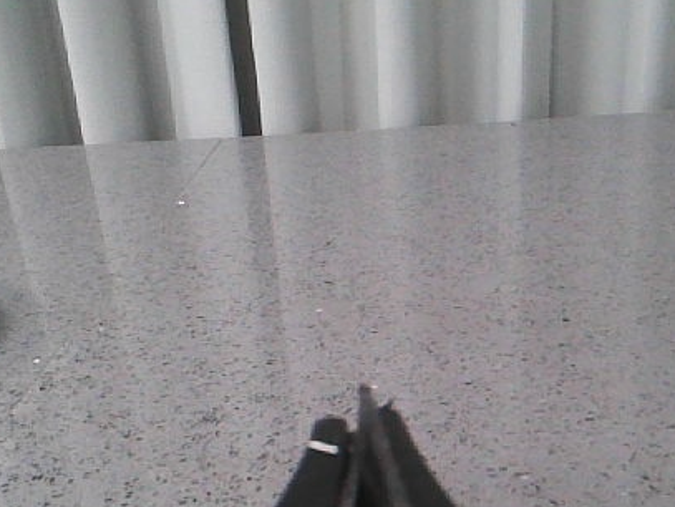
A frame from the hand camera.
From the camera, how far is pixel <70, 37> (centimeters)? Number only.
71.9

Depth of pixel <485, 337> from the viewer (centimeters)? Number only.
36.3

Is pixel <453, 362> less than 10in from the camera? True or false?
false

